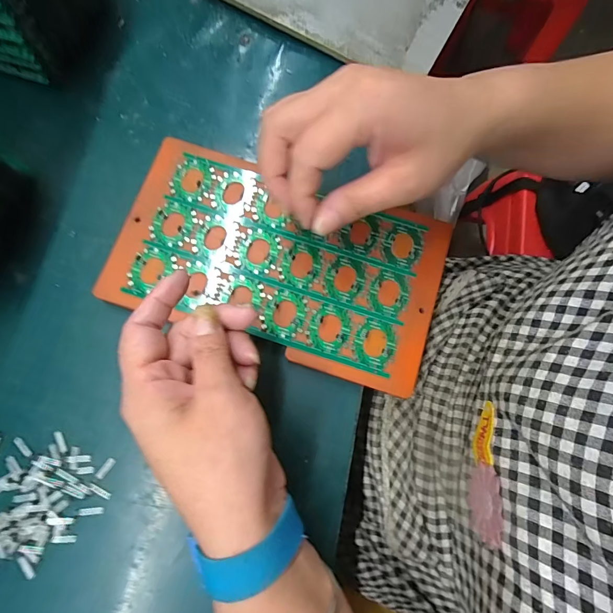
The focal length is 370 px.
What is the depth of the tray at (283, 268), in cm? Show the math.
Edges: (128, 214), (433, 314)
Real span ~ 24.1 cm
Span in pixels = sqrt((433 - 128)**2 + (314 - 214)**2) = 321 px
Distance from the camera = focal length * real span / span in pixels = 370 * 24.1 / 321 = 27.8 cm
